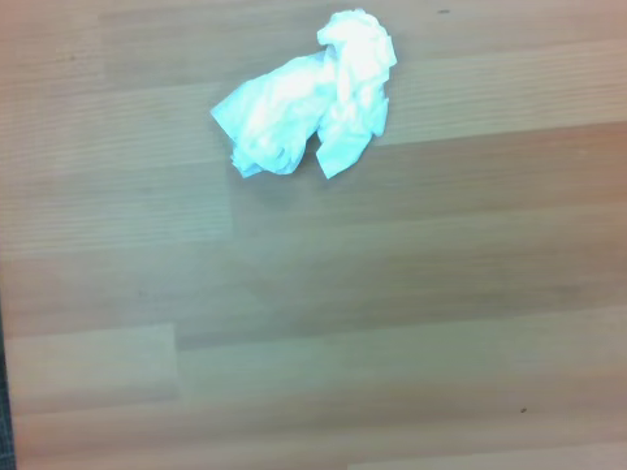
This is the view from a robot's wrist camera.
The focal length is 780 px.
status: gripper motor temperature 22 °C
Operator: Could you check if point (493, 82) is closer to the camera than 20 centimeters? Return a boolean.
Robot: False
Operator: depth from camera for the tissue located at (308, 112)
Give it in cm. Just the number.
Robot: 40.9
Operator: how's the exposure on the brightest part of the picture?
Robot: overexposed, washed out
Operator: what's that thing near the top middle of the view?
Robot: a crumpled white tissue
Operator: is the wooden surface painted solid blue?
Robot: no, it's bare-looking wood in light and reddish brown strips.
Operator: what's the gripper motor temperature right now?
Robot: 22 °C
